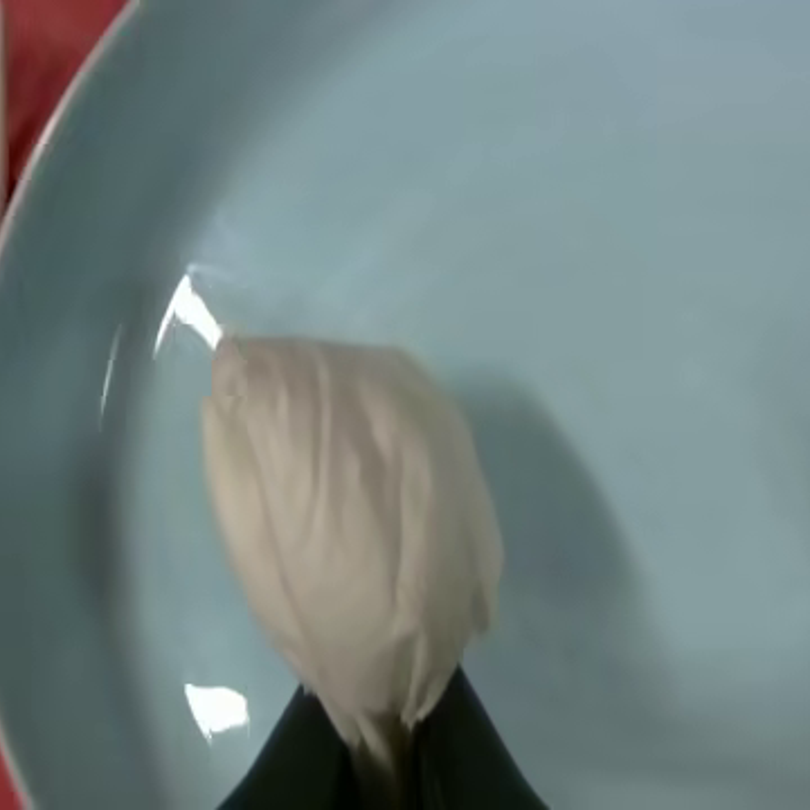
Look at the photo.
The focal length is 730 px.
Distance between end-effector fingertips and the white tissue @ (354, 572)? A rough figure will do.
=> Approximately 1 inch.
